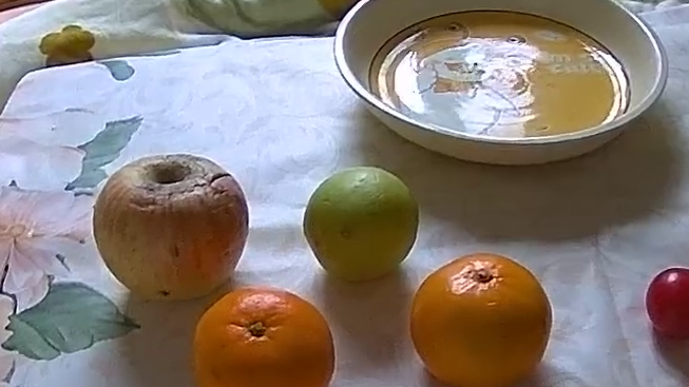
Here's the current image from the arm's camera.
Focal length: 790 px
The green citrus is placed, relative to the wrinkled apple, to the right in this shot.
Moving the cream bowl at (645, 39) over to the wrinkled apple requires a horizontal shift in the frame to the left.
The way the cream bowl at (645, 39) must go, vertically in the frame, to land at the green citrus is down.
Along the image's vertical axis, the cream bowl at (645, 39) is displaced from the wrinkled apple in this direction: up.
